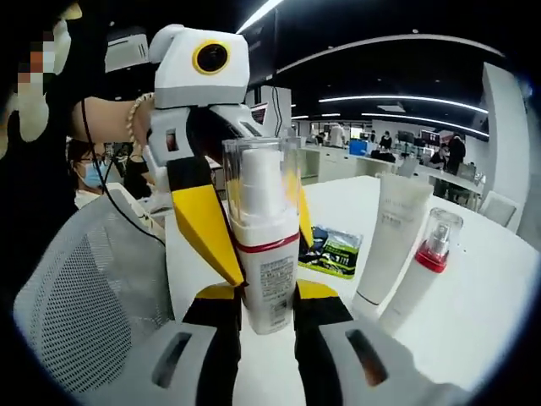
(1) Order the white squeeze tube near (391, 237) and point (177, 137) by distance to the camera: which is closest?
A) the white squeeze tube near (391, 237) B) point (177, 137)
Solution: B
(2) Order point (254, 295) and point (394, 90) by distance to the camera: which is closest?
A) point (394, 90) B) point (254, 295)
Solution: B
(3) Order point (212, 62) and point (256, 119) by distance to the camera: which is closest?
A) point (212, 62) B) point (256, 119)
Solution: A
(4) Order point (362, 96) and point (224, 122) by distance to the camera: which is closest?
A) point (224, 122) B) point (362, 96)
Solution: A
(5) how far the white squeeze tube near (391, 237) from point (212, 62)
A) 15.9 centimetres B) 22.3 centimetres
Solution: B
